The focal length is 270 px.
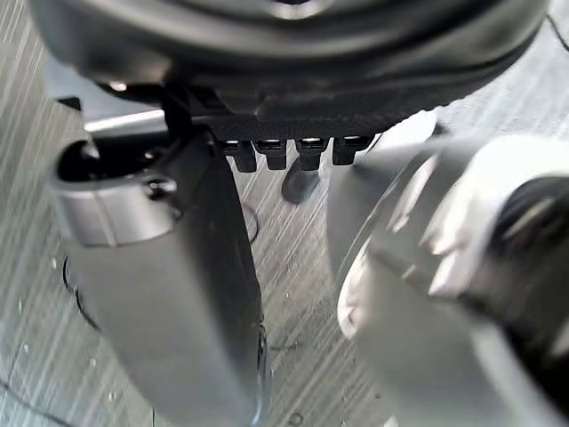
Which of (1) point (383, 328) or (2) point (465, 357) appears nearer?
(2) point (465, 357)

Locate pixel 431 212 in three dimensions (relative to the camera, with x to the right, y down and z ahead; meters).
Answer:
(0.059, -0.002, 0.111)

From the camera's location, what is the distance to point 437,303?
0.099 m

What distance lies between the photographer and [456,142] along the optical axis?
118 millimetres

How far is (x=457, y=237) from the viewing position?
0.104m

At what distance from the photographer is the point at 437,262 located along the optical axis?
0.104 meters

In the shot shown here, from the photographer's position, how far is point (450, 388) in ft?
0.289

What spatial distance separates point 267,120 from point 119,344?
60 mm

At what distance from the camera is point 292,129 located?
0.086m

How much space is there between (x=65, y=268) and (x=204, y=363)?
864mm

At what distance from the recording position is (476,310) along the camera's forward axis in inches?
3.67

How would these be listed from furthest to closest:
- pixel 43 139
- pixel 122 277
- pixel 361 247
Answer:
1. pixel 43 139
2. pixel 361 247
3. pixel 122 277

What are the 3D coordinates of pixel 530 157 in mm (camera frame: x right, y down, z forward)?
(98, -25, 109)

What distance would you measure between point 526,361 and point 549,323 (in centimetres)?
1.5

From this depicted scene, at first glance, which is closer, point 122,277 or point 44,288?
point 122,277

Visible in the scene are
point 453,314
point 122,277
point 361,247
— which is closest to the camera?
point 122,277

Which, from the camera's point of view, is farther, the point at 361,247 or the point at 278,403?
the point at 278,403

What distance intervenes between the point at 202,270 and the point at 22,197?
0.892 meters

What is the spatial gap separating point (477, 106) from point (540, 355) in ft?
2.286

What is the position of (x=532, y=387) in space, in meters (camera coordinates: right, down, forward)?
(0.071, 0.049, 0.077)

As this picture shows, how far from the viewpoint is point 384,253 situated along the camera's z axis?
0.411 feet

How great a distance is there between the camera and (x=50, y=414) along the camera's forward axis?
0.795 meters

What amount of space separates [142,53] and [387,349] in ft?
0.407
